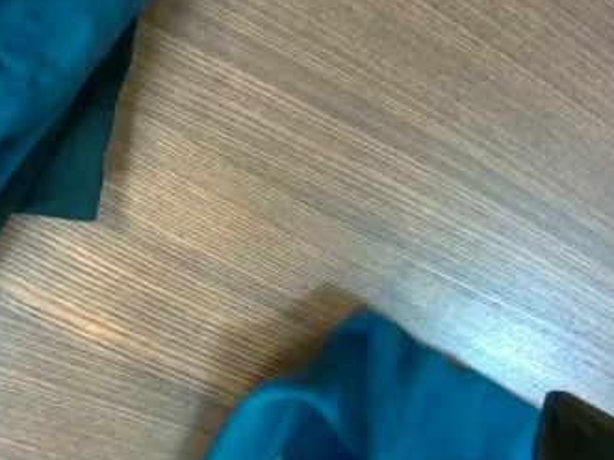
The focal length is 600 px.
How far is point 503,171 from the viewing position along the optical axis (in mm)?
315

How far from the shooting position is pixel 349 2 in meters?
0.269

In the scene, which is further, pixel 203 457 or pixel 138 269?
pixel 203 457

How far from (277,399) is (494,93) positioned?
0.182m

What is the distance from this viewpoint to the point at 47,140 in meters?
0.205

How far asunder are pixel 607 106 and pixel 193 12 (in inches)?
8.75

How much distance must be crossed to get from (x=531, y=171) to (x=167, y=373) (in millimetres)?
209

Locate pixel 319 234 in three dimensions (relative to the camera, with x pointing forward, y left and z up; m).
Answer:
(0.288, -0.005, -0.002)

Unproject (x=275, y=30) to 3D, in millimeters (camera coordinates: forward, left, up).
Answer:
(260, 14, 87)

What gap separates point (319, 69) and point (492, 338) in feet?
0.565

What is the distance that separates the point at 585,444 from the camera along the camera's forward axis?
0.087 metres

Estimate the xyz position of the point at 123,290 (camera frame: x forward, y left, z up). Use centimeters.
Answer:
(26.1, 8.2, -2.7)

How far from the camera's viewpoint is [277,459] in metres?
0.289

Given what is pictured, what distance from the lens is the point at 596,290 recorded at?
35.2 cm

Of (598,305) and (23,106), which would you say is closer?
(23,106)

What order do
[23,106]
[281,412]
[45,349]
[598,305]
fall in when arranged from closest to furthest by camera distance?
1. [23,106]
2. [45,349]
3. [281,412]
4. [598,305]

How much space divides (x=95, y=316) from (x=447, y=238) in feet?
0.575

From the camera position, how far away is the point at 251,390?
29.2 cm

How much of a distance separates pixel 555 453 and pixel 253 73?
0.204 meters

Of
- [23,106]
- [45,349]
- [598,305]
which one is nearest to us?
[23,106]

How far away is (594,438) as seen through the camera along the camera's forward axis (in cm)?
8.5

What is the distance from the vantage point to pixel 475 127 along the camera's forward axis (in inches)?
11.99
